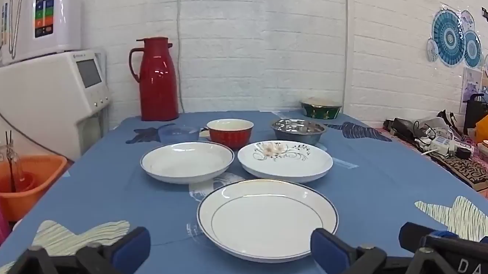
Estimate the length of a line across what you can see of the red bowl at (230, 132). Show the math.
Real size ≈ 11.1 cm
Opposite edges: (206, 126), (250, 137)
Size in pixels = √((250 − 206)² + (137 − 126)²) = 45 px
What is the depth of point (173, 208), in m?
0.41
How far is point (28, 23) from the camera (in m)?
0.62
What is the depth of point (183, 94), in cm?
102.1
